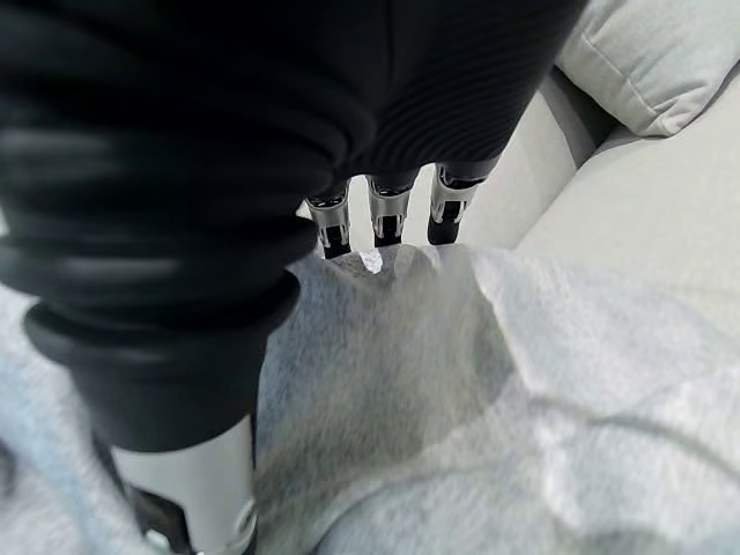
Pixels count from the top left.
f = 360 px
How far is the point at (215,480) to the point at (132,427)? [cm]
~2.0 centimeters
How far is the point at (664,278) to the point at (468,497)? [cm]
~25.2 centimeters
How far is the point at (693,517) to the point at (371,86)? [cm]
~15.3 centimeters
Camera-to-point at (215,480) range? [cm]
~7.0 centimeters
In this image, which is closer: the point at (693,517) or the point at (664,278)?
The point at (693,517)
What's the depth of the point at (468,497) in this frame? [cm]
~12.3 centimeters
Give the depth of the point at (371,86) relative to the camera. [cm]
~6.1 centimeters
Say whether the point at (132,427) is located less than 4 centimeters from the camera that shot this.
Nope
